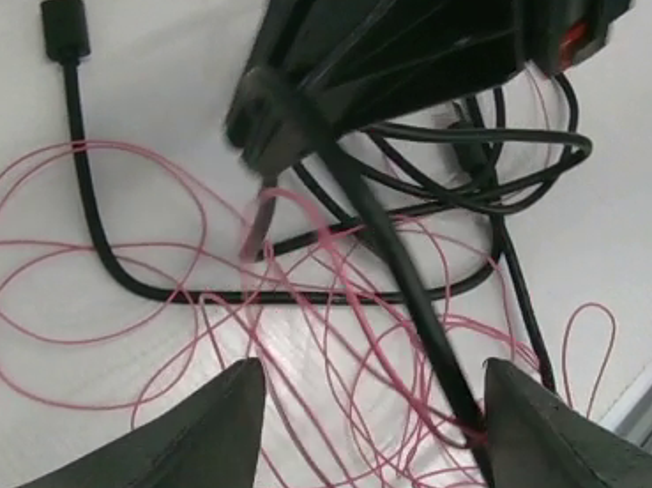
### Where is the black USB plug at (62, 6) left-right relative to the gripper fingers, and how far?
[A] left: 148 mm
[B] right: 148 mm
[A]

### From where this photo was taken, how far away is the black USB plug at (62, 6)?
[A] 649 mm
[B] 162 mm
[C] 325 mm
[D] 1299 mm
[C]

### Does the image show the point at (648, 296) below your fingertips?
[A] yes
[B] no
[B]

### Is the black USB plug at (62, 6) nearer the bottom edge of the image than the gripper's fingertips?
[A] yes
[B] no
[B]

